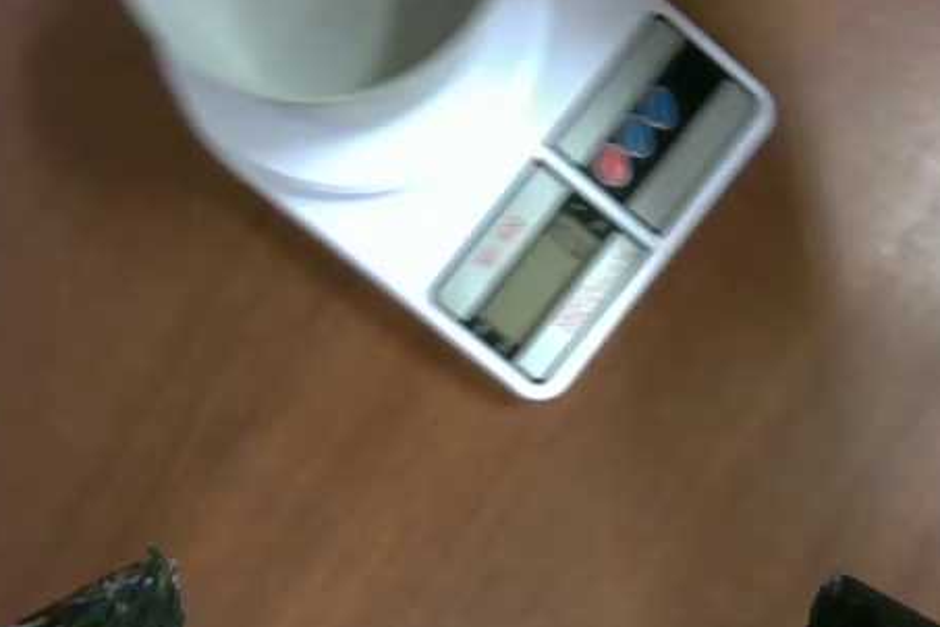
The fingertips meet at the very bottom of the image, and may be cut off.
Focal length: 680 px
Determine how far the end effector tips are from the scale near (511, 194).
about 18.6 cm
